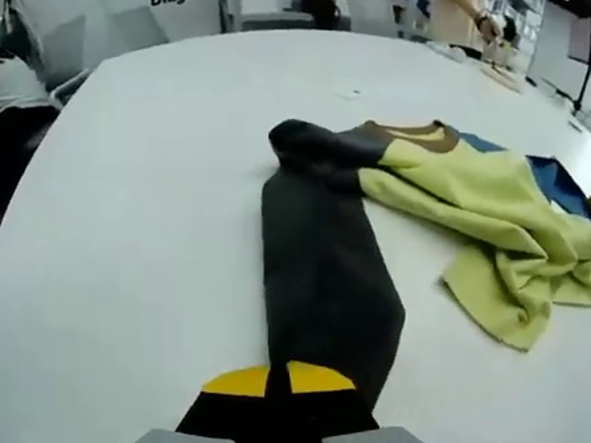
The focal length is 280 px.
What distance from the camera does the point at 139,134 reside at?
285 mm

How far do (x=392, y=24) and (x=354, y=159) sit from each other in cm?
218.9

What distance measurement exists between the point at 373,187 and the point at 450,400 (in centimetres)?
16.4

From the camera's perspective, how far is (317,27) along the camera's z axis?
1.699 metres

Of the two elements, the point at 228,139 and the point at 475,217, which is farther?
the point at 228,139

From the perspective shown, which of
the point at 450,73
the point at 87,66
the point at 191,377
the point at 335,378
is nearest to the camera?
the point at 335,378

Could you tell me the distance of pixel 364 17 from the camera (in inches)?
62.53

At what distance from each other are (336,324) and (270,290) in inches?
1.73

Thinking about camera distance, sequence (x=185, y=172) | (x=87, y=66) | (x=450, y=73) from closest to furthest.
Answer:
1. (x=185, y=172)
2. (x=450, y=73)
3. (x=87, y=66)

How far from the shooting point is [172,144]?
26.8cm

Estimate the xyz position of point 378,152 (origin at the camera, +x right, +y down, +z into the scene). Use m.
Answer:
(0.071, -0.059, 0.228)

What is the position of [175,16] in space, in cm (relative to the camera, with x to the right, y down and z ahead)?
(-93.4, -171.0, 169.0)

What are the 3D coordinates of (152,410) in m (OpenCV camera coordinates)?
(-0.074, 0.099, 0.109)

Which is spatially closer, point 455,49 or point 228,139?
point 228,139

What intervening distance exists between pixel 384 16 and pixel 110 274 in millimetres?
2324

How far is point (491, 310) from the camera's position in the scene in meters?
0.157

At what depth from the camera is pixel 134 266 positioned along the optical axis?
0.550 feet

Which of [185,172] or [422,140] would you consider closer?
[185,172]

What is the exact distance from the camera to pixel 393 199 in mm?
215

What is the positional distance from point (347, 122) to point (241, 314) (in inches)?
10.00

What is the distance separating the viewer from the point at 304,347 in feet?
0.398

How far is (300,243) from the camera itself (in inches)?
6.60

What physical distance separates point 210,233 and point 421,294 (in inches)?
5.94
